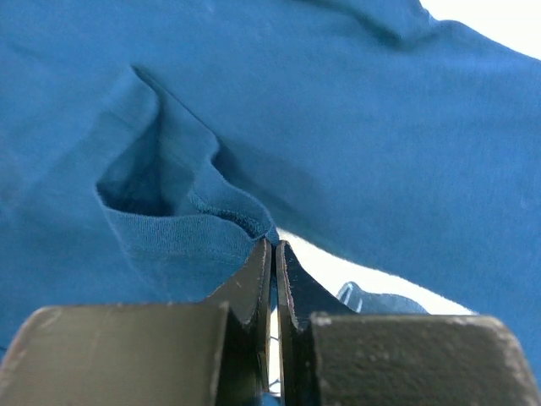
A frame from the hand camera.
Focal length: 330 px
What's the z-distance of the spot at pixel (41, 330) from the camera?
0.032 metres
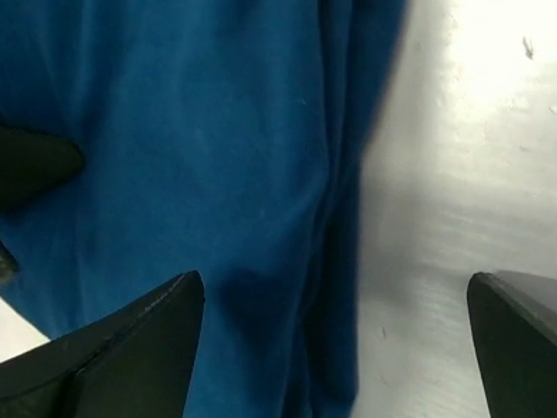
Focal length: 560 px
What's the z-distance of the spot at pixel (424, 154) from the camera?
0.149 metres
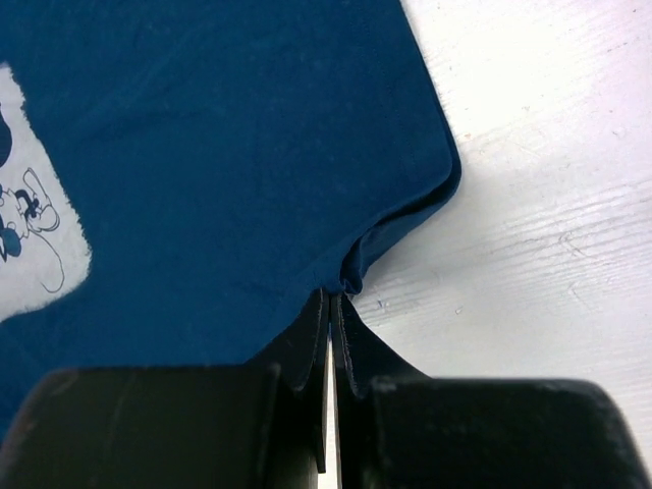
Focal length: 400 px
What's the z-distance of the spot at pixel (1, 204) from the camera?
0.318 metres
